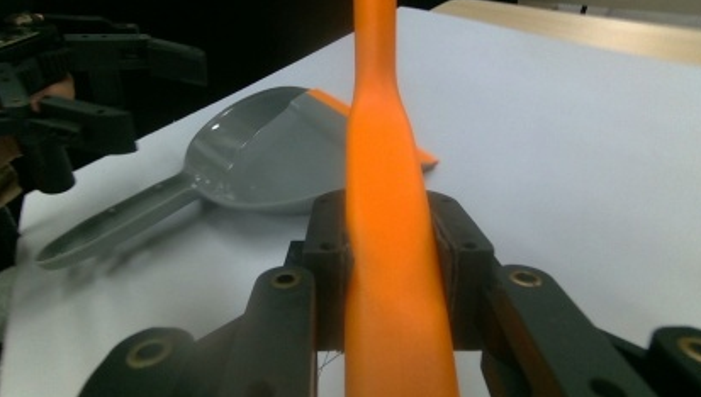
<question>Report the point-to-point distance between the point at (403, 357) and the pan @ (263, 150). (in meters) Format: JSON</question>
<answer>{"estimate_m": 0.281}</answer>
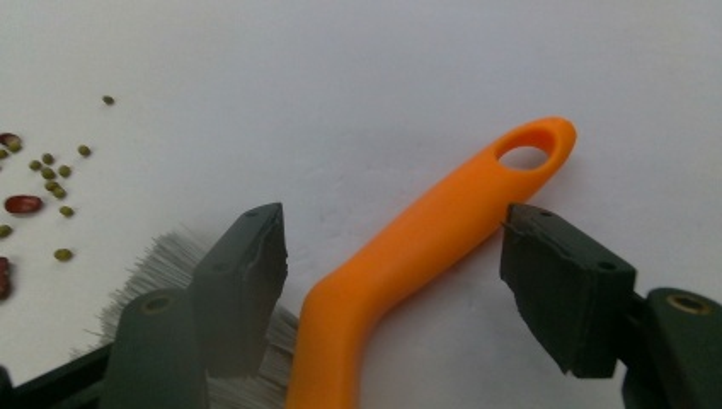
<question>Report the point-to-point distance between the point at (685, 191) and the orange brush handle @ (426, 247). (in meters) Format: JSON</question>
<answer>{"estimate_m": 0.109}</answer>
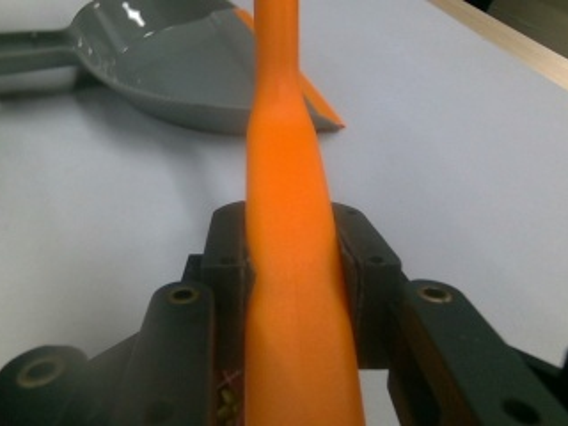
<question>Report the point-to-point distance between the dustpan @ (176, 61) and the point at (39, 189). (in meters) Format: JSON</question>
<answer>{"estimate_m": 0.145}</answer>
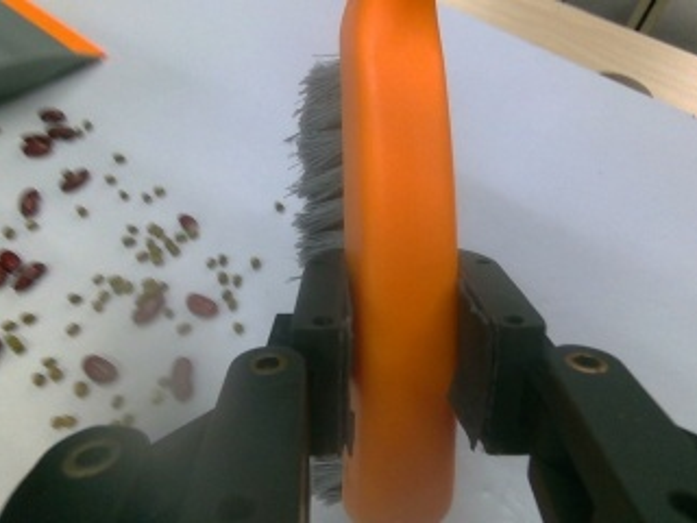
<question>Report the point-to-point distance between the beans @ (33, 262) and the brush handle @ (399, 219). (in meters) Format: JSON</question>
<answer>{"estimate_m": 0.212}</answer>
